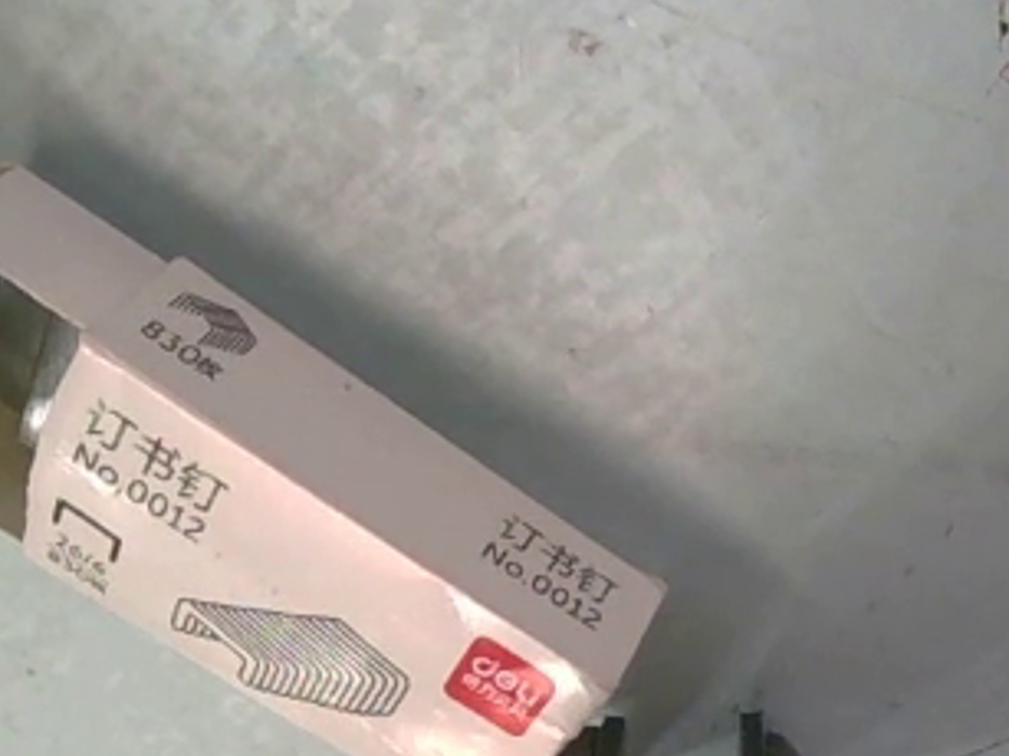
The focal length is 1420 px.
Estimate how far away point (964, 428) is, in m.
0.123
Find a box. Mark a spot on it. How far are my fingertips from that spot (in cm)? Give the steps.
Where the fingertips would meet: at (676, 753), depth ~ 14.9 cm
Box: at (211, 478), depth ~ 12.1 cm
Ahead = object depth - fingertip depth = 12.1 - 14.9 = -2.8 cm
Right of the fingertips ~ -4.0 cm
Down from the fingertips ~ -2.7 cm
Distance = sqrt(ahead**2 + right**2 + down**2) = sqrt((-2.8)**2 + (-4.0)**2 + (-2.7)**2) = 5.6 cm
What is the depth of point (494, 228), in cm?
12.2
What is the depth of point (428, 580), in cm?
12.2
